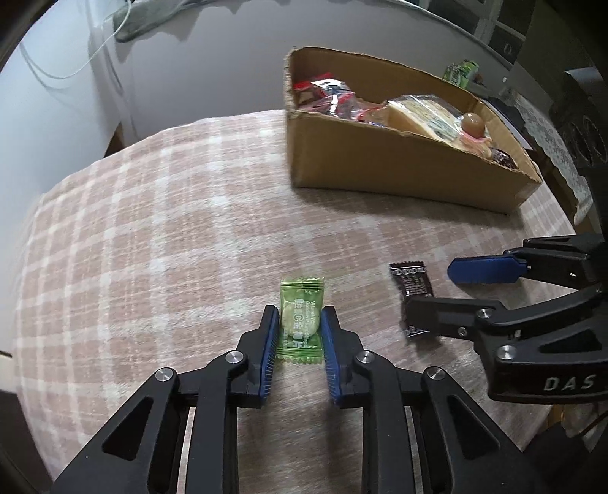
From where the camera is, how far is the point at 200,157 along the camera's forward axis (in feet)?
0.574

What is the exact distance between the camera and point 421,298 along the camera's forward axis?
103 millimetres

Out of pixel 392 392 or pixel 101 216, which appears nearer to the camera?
pixel 392 392

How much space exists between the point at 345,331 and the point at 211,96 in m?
0.659

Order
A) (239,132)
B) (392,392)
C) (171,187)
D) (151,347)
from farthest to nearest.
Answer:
(239,132), (171,187), (151,347), (392,392)

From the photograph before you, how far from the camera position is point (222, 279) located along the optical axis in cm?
13.1

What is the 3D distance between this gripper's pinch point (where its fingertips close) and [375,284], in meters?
0.050

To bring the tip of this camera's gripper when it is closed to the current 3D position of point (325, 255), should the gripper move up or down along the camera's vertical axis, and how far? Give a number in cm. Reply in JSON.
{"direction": "up", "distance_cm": 3.3}

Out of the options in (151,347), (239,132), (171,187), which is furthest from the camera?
(239,132)

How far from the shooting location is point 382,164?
0.136 metres

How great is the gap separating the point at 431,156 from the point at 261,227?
120 mm

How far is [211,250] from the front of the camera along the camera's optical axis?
13.9cm

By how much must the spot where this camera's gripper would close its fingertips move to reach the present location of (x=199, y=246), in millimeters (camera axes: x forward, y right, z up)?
(9, -64, 39)

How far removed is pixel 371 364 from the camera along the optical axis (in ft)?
0.234

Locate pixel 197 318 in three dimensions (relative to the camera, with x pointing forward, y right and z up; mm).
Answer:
(120, -57, -37)

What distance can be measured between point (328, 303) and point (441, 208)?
0.130 m

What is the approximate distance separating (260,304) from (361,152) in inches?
4.18

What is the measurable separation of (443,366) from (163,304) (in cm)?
17.6

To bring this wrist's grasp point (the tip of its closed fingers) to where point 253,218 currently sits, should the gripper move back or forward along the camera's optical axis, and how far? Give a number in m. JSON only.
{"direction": "forward", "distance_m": 0.021}

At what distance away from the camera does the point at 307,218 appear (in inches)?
6.07

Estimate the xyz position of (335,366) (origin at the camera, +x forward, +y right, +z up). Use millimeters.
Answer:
(75, 13, -40)

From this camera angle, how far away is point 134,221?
14.4 centimetres

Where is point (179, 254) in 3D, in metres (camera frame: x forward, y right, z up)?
(0.136, -0.076, -0.001)

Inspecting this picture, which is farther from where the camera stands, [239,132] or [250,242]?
[239,132]

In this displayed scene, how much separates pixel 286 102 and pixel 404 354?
161 millimetres

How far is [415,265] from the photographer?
141 millimetres

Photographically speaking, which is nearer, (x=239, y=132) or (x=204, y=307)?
(x=204, y=307)
